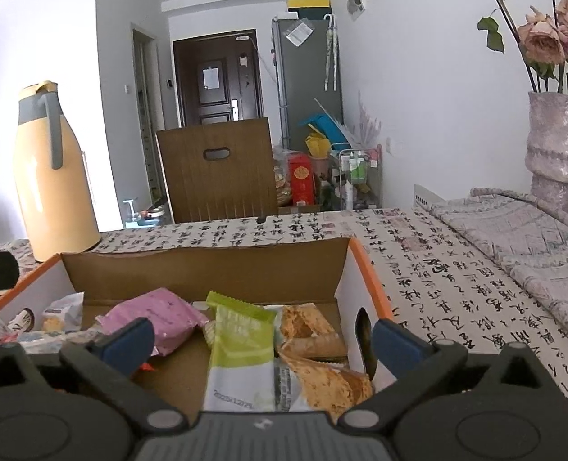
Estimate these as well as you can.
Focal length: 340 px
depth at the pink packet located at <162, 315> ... 0.274 m
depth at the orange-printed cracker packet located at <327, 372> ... 0.176 m
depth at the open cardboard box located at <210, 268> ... 0.321 m
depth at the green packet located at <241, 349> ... 0.200 m
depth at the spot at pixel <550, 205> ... 0.444 m
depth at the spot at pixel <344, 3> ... 2.152 m
